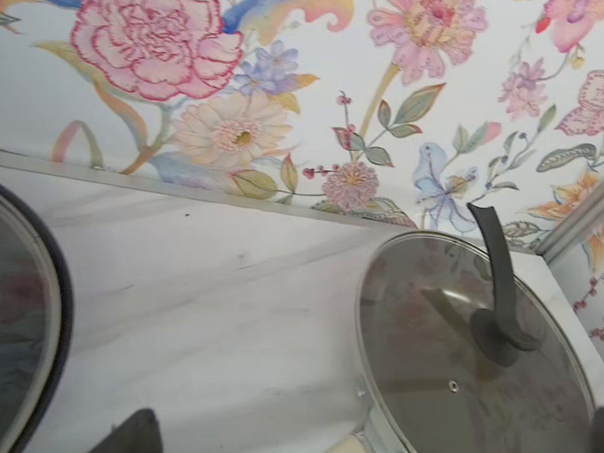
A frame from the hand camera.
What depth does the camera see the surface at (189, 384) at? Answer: 0.425 m.
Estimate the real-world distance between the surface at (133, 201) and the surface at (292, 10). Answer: 0.268 m.
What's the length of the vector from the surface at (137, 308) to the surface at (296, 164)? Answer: 0.265 m.
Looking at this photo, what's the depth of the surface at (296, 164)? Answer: 0.612 m.
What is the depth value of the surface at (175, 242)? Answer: 0.515 m.
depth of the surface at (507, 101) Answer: 0.576 m.
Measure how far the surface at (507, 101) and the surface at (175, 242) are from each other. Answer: 0.474 m.
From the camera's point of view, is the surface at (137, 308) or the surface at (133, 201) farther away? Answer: The surface at (133, 201).
